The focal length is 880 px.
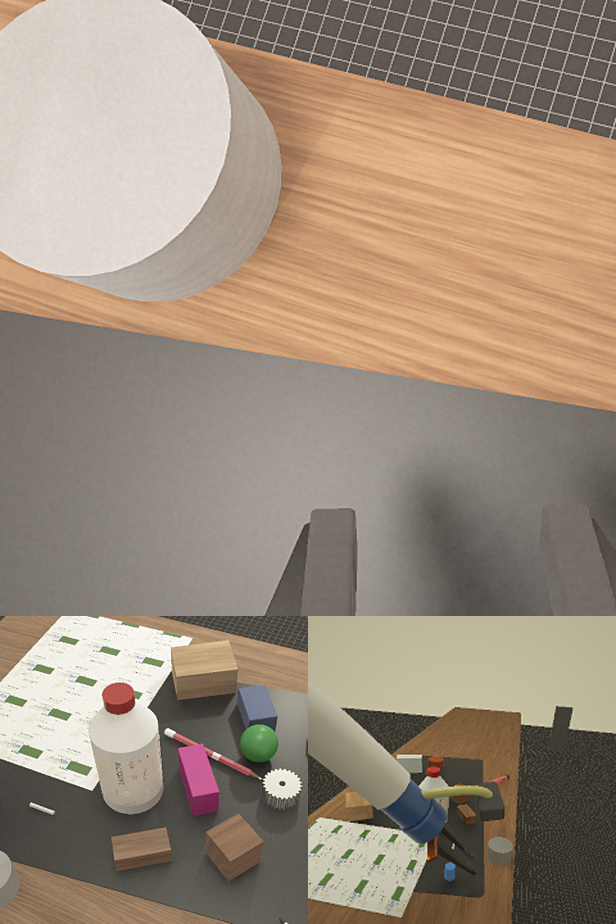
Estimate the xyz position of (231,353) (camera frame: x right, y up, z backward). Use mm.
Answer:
(-15, -9, -173)

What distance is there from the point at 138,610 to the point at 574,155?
0.392ft

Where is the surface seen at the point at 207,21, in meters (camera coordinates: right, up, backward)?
(-0.122, 0.349, -1.088)

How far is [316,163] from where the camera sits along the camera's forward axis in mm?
175

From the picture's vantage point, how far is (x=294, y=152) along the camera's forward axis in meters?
0.177

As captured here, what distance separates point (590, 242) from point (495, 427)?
3.9 centimetres

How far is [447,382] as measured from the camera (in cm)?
16.4

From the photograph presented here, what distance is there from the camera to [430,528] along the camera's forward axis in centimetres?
15.9

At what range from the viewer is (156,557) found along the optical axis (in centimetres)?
17.1

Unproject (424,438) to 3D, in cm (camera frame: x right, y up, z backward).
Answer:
(2.1, -2.4, -16.2)

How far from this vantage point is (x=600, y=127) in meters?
0.956

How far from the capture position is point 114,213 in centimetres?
15.0

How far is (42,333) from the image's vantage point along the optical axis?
18.3 cm

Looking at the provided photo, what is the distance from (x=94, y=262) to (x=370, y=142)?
0.193 ft

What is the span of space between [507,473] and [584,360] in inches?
0.98

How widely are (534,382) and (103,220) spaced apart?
3.20 inches

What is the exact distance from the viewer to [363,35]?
3.403 feet
